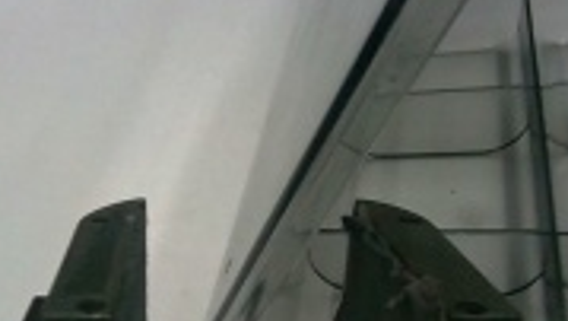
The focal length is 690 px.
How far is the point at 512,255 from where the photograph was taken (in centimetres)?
19.2

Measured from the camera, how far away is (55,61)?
1.115ft

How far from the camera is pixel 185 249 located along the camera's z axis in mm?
221

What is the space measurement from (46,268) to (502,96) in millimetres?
165

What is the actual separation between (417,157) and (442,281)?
6.19 inches

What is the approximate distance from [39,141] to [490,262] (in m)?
0.188

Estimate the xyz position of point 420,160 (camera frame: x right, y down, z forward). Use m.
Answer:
(0.043, 0.001, 0.233)

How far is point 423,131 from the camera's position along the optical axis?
0.244m

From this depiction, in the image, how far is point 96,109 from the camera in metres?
0.298

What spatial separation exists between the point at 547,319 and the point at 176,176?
13.3cm

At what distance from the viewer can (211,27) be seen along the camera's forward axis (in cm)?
33.3

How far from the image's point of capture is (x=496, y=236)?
19.9cm

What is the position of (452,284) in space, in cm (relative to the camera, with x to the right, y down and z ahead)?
(1.8, 1.4, 7.8)

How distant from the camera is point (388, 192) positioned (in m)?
0.224

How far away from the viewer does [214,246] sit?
0.219 metres

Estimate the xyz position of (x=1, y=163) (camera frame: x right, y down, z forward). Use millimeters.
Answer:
(-119, 1, 279)
